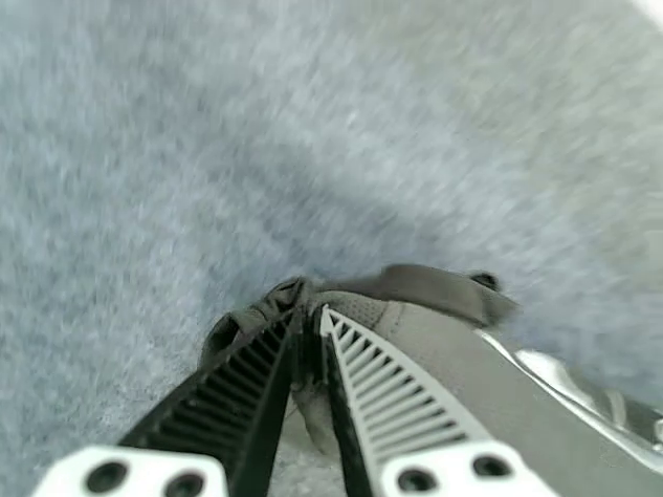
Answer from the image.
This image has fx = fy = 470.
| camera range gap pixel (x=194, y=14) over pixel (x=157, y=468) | 20 centimeters |
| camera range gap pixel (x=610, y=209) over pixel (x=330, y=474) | 6 centimeters |
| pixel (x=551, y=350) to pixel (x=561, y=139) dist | 13 centimeters |
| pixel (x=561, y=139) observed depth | 29 centimeters |
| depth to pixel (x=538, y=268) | 27 centimeters |
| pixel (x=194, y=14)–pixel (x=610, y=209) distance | 27 centimeters |
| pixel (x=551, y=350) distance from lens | 26 centimeters |
